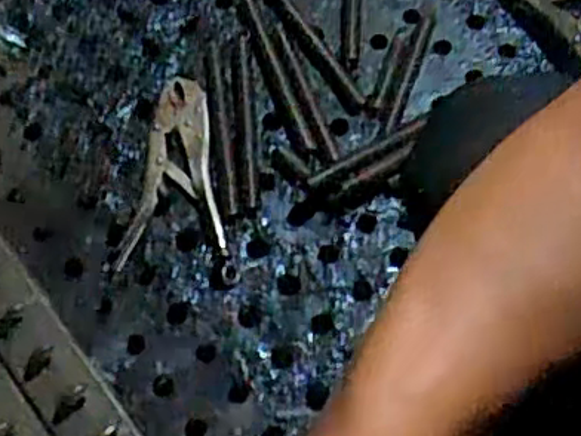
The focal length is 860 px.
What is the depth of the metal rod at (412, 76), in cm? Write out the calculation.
Edge pixels: (432, 9), (392, 129)
Actual size: about 14.3 cm
Size in the image = sqrt((432 - 392)^2 + (129 - 9)^2) = 126 px
Distance from the camera = focal length * actual size / size in the image = 860 * 14.3 / 126 = 97.6 cm
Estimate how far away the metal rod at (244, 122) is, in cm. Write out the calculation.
Edge pixels: (238, 35), (251, 209)
Actual size: about 18.9 cm
Size in the image = sqrt((251 - 238)^2 + (209 - 35)^2) = 174 px
Distance from the camera = focal length * actual size / size in the image = 860 * 18.9 / 174 = 93.4 cm
